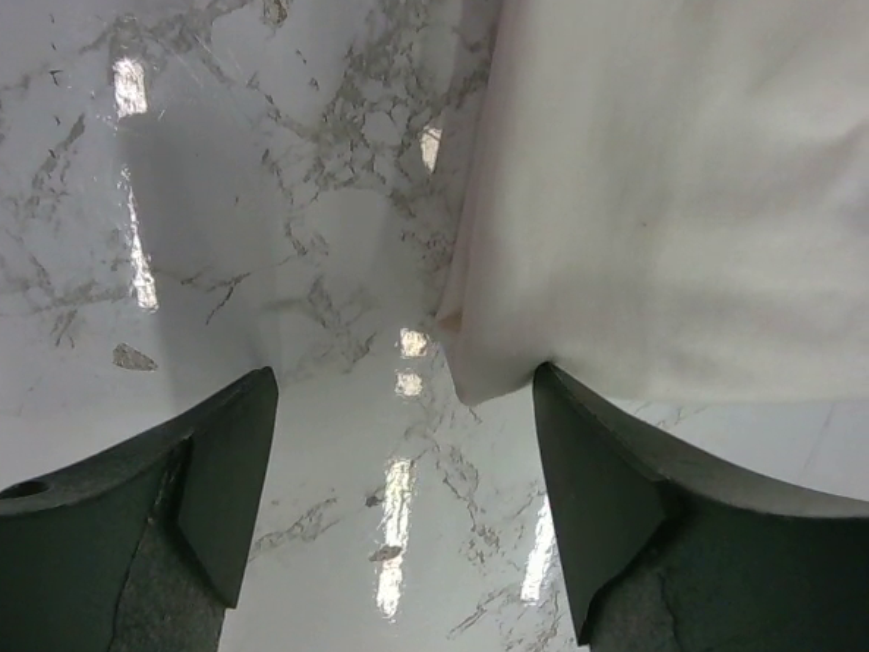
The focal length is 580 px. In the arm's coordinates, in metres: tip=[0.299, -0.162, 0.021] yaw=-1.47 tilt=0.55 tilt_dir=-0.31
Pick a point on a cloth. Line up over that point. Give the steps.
Cloth: at (661, 242)
Where the gripper would land: (392, 363)
Offset right in the image: about 0.069 m
Offset up in the image: about 0.034 m
Image right, in the arm's axes = (cos(yaw), sin(yaw)) = (cos(-1.47), sin(-1.47)) = (0.101, -0.995)
Image up, in the arm's axes = (-sin(yaw), cos(yaw)) = (0.995, 0.101)
Move = offset right * image right + offset up * image up = 0.069 * (0.101, -0.995) + 0.034 * (0.995, 0.101) = (0.041, -0.065) m
Goal = tip + move = (0.299, -0.162) + (0.041, -0.065) = (0.340, -0.227) m
Length of the move = sqrt(0.041^2 + (-0.065)^2) = 0.077 m
Lined up already (within 0.02 m)? 0.077 >= 0.02, so no
